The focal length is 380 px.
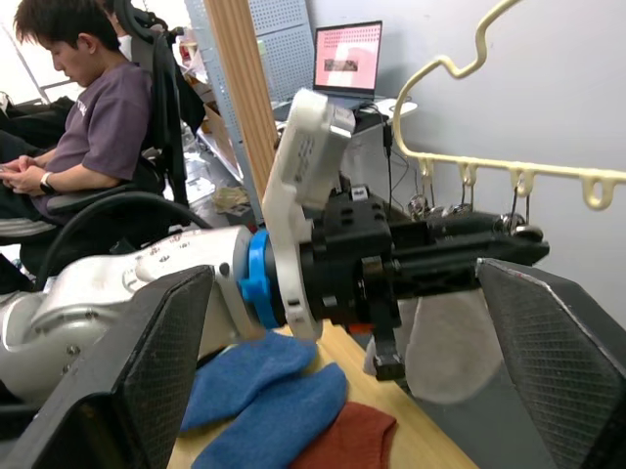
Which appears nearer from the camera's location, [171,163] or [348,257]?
[348,257]

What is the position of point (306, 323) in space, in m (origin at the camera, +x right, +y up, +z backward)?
(-0.003, -0.042, -0.173)

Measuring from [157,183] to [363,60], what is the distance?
0.805 m

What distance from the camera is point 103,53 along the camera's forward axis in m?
1.092

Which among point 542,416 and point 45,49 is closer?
point 542,416

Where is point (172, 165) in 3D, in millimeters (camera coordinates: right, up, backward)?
(-472, 222, -1277)

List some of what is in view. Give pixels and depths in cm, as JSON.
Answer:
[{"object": "grey sock", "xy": [440, 342], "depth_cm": 22.7}]

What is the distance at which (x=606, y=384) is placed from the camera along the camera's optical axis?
6.0 centimetres

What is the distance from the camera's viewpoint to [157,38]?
3.670ft

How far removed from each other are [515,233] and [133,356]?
16.5 centimetres

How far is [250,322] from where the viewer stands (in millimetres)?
182

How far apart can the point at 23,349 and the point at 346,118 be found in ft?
0.594

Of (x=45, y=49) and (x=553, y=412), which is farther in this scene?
(x=45, y=49)

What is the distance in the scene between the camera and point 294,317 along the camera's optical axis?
0.556 feet

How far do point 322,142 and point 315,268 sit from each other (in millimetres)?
55

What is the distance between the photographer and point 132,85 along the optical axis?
106.4 centimetres

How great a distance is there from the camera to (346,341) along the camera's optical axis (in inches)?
16.90

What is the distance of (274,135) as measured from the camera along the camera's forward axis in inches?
15.96
